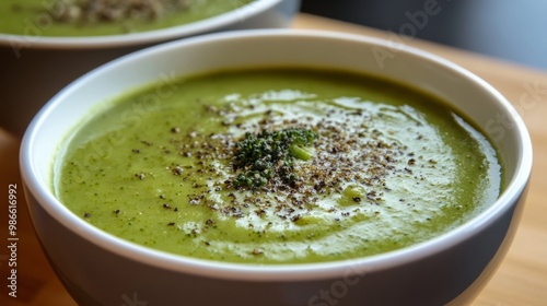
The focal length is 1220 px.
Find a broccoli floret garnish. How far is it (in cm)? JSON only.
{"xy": [271, 156], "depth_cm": 38.1}
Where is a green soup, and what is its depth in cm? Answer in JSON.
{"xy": [298, 220], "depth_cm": 35.2}
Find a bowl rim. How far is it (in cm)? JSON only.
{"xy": [278, 270], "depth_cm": 31.0}
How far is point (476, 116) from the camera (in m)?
0.40
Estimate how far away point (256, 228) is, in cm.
34.9
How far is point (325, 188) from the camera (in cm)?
36.9
